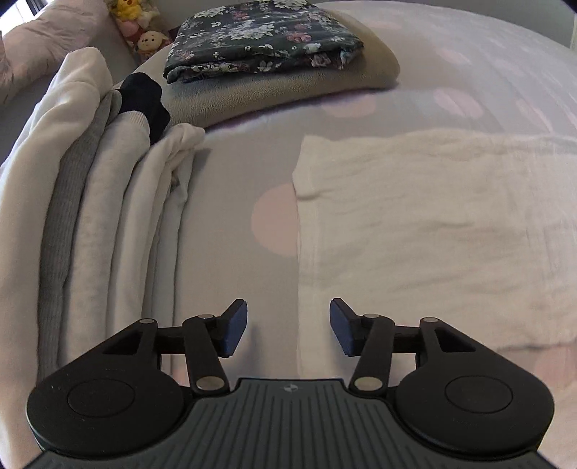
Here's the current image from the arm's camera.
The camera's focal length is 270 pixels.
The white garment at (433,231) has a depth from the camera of 0.20m.
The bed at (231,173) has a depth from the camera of 0.27m.
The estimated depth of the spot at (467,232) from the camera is 0.19m.
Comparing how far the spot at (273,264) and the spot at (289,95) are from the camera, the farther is the spot at (289,95).
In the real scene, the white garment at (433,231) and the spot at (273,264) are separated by 0.14m, point to point.
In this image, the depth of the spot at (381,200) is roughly 0.22m.
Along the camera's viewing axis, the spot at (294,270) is 0.21m out.
